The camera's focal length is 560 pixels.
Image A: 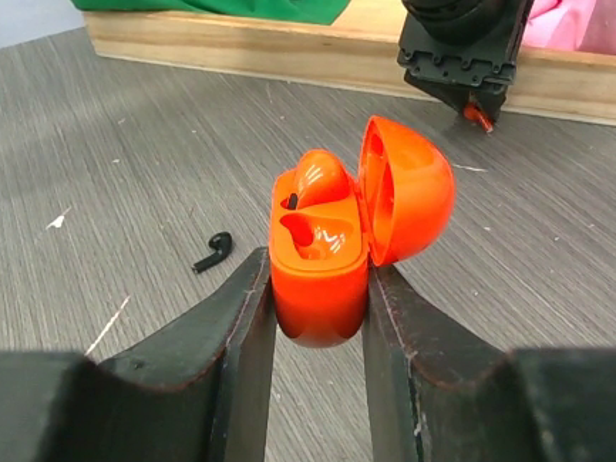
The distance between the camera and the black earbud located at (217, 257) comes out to 35 centimeters.
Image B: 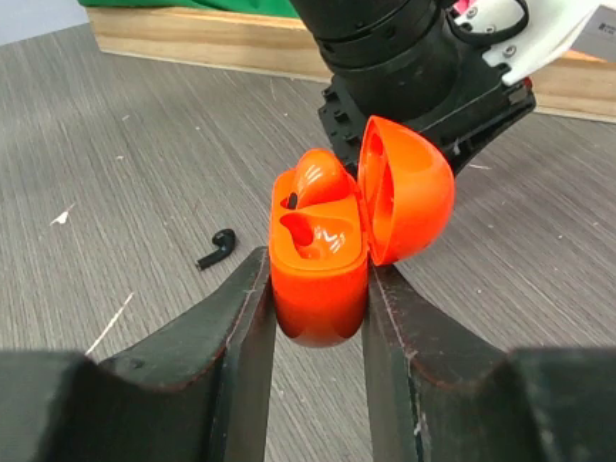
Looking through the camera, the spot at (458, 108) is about 25 centimeters away.
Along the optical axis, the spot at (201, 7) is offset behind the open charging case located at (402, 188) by 40 centimeters.
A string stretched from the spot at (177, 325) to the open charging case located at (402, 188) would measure 5 centimeters.
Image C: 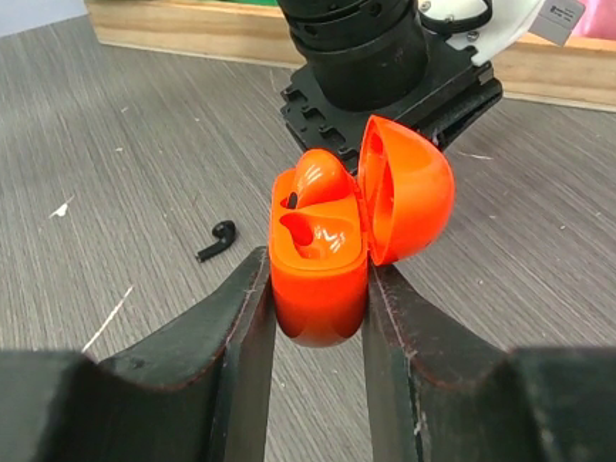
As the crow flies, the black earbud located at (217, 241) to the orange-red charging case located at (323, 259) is 25 centimeters.
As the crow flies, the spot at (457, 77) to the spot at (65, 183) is 29 centimeters.
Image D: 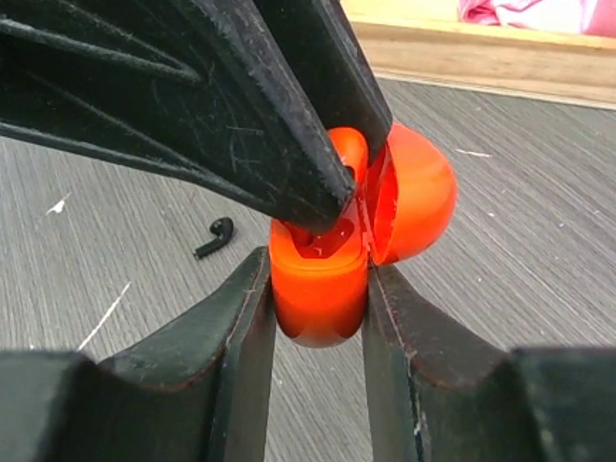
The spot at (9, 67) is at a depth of 11 centimeters.
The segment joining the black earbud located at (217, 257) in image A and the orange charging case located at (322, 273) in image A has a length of 25 centimeters.
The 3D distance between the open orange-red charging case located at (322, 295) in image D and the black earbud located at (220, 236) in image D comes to 25 centimeters.
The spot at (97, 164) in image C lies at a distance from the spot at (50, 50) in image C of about 21 centimeters.
